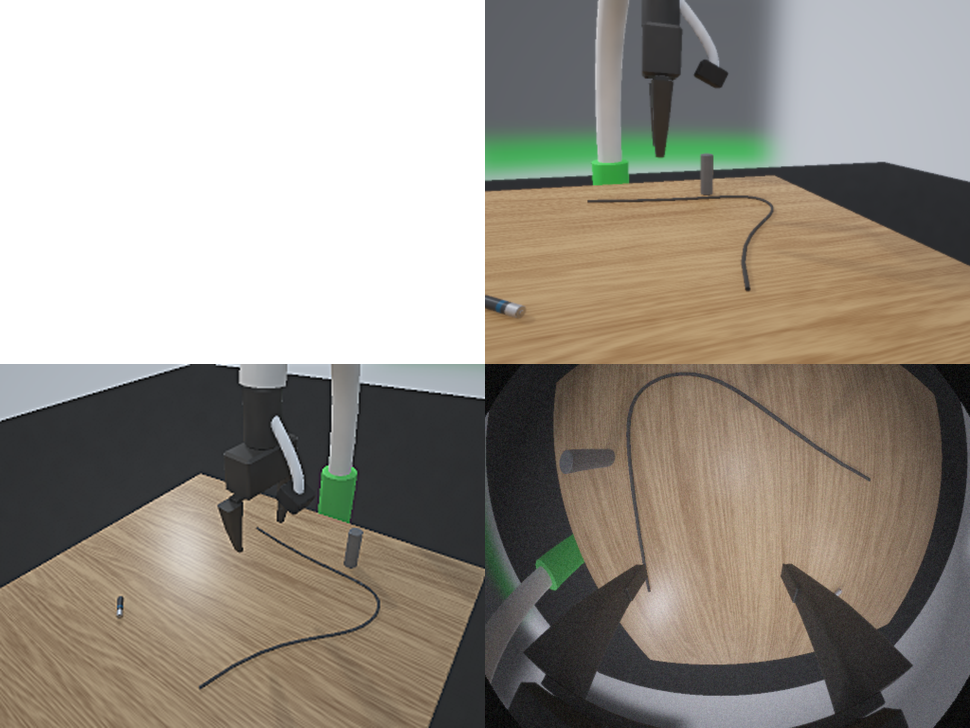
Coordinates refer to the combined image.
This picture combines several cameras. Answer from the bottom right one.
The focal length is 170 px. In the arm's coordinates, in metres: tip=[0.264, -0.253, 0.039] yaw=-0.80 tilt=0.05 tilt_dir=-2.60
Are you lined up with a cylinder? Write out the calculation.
Cylinder: pixel (585, 460)
Spot straight below the gripper: (719, 521)
Offset right in the picture ≈ -0.134 m
Offset up in the picture ≈ 0.094 m
Picture right, in the arm's axes = (cos(yaw), sin(yaw)) = (cos(-0.80), sin(-0.80)) = (0.697, -0.717)
Picture up, in the arm's axes = (-sin(yaw), cos(yaw)) = (0.717, 0.697)
Move = offset right · picture right + offset up · picture up = -0.134 · (0.697, -0.717) + 0.094 · (0.717, 0.697) = (-0.026, 0.162) m
New position = tip + move = (0.264, -0.253) + (-0.026, 0.162) = (0.238, -0.091) m
Length of the move = √((-0.026)² + 0.162²) = 0.164 m
Lined up (within 0.02 m)? 0.164 ≥ 0.02, so no
